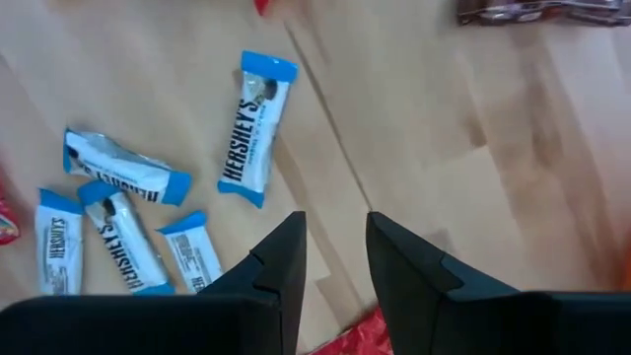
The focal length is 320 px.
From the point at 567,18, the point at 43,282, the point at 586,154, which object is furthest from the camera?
the point at 43,282

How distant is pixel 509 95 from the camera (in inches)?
7.87

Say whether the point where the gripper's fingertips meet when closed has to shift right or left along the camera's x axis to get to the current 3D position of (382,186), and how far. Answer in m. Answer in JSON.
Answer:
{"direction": "right", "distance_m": 0.035}

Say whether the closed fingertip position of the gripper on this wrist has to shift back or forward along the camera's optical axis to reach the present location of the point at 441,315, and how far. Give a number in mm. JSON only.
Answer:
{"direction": "back", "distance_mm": 49}

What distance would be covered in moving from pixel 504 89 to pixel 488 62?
0.77 inches

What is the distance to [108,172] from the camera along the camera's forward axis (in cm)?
20.0

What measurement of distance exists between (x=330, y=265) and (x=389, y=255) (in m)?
0.152

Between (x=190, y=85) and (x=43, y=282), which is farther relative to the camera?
(x=43, y=282)

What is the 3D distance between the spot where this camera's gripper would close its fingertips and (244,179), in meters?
0.112

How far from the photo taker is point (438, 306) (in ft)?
0.202

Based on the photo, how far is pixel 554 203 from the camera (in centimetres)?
21.3

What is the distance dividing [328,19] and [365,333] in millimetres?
215

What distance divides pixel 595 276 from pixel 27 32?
41.6 cm

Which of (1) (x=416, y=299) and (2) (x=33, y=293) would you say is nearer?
(1) (x=416, y=299)

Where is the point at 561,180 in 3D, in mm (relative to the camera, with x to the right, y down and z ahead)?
(164, 4, 210)

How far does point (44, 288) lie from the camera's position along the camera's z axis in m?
0.232

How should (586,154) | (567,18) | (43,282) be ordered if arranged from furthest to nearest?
(43,282), (586,154), (567,18)

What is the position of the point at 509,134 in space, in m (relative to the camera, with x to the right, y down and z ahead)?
(0.126, -0.026, 0.205)

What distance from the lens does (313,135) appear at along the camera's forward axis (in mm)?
210

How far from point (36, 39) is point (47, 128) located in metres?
0.057

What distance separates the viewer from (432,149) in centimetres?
20.9

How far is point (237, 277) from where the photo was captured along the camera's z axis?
0.064 meters

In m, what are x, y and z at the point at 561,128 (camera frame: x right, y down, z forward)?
(0.158, -0.030, 0.203)

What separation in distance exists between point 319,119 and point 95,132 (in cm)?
15.2

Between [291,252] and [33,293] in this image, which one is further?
[33,293]

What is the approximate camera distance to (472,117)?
20.4 cm

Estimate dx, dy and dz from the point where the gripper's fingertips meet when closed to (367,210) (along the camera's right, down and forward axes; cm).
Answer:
(2.6, 0.5, 11.1)
